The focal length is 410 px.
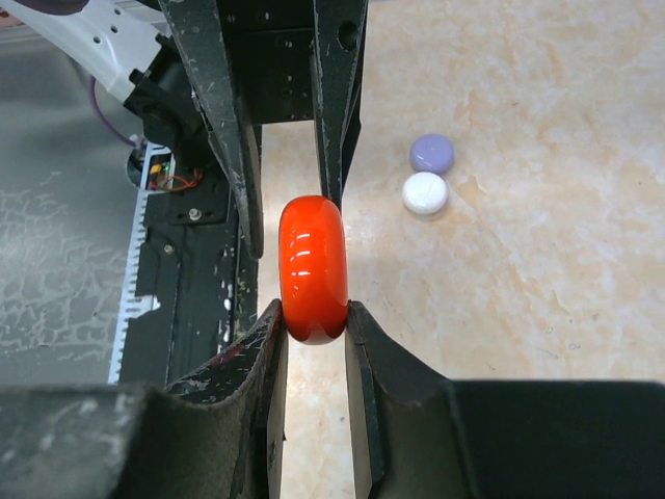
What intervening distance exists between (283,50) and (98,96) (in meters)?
0.532

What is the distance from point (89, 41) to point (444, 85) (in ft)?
1.277

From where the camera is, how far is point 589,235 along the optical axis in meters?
0.420

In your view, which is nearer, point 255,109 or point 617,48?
point 255,109

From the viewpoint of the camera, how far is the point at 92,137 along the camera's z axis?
0.547m

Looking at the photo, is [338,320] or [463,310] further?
[463,310]

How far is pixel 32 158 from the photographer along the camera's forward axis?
1.790ft

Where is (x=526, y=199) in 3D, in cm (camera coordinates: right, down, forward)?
(21.2, -5.9, 44.4)

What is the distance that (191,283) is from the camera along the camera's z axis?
0.452m

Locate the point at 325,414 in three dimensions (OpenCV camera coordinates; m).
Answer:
(-0.006, 0.154, 0.389)

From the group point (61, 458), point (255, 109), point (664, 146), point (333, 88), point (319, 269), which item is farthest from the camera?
point (664, 146)

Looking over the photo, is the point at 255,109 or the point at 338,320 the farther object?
the point at 255,109

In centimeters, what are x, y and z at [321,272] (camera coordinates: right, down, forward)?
(-0.3, 0.6, 11.4)

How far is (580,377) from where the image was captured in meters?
0.372

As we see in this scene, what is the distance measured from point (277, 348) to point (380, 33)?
0.564 m

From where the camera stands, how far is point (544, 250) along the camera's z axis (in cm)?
42.0

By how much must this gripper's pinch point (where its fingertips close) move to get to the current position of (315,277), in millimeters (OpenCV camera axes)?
(-1, -13, -35)

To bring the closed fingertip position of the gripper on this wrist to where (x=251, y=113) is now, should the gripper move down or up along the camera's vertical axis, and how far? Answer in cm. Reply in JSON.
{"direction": "up", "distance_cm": 8.8}

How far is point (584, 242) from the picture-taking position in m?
0.418

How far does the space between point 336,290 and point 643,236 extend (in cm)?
43.6

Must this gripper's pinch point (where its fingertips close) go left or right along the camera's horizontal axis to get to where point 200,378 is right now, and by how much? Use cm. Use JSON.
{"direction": "left", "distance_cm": 2.2}

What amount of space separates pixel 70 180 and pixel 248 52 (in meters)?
0.468

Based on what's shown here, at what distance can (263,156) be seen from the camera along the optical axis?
50.9 cm

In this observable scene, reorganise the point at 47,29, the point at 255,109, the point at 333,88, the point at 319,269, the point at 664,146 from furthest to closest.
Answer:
the point at 664,146, the point at 47,29, the point at 255,109, the point at 333,88, the point at 319,269

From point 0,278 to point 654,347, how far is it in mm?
705

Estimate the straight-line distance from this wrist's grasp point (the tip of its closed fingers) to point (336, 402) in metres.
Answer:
0.272

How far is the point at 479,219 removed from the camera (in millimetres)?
441
